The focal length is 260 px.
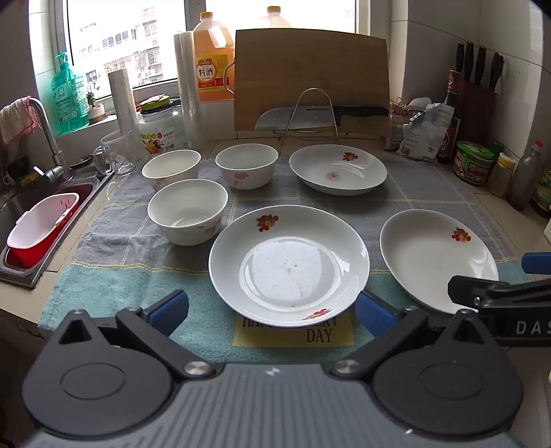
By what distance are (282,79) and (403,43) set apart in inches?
13.66

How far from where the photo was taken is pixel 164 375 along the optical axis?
5.3 centimetres

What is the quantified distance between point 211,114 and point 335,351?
588mm

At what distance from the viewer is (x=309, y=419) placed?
0.042 metres

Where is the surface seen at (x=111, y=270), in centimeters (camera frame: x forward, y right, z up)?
(30.5, -22.5, -5.4)

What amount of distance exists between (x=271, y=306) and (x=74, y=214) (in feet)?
1.418

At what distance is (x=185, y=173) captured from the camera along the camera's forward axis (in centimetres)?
39.5

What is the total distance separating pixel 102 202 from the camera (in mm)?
437

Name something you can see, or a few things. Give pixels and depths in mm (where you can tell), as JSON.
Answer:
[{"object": "cutting board", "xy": [310, 79], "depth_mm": 479}, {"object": "checked cloth", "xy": [114, 255], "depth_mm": 324}, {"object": "wire rack", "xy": [333, 119]}, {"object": "glass mug", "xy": [115, 155]}, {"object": "sink", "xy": [23, 272]}]

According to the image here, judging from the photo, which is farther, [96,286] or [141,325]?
[96,286]

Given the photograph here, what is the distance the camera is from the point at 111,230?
1.200 ft

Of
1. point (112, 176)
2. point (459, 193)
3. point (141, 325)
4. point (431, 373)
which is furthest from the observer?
point (112, 176)

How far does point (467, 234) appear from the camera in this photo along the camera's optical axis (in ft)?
0.984

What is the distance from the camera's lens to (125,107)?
0.490 metres

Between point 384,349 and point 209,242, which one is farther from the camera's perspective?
point 209,242

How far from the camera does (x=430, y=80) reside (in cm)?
49.2

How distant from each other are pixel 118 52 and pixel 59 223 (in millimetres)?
584

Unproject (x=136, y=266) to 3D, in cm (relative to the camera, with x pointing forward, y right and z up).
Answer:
(30.3, -18.0, -4.6)
